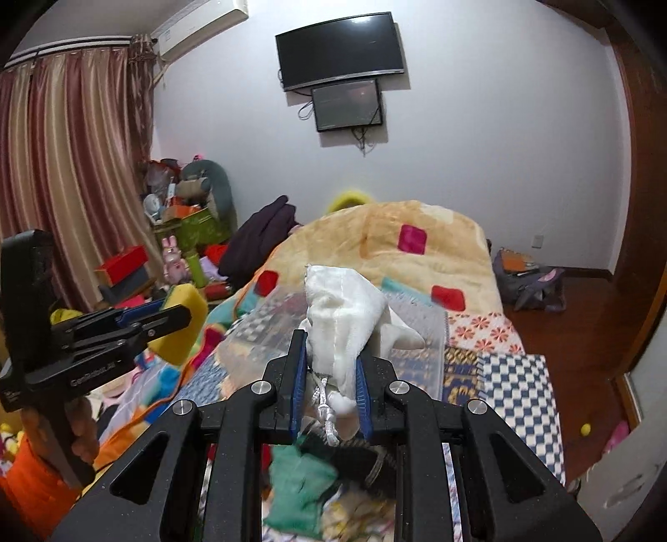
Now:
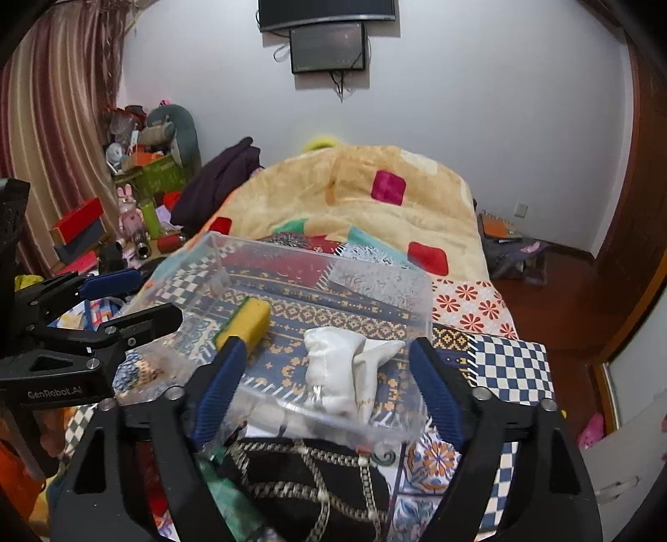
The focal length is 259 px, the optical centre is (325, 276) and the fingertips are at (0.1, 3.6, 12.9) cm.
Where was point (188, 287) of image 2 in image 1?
[257, 328]
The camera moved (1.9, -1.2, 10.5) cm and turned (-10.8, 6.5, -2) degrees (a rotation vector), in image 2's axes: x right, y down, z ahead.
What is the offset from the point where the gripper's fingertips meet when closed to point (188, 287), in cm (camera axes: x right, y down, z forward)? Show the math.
In image 1: (257, 328)
Lens distortion: too large to triangulate
Estimated depth ≈ 26.3 cm
Right of the camera ≈ -15.5 cm
Down from the camera ≈ 1.3 cm
Offset = (right, down, depth) - fingertips = (-15.5, 1.3, 26.3) - (0.1, 3.6, 12.9) = (-15.6, -2.3, 13.4) cm
Is that point where the fingertips would close? no
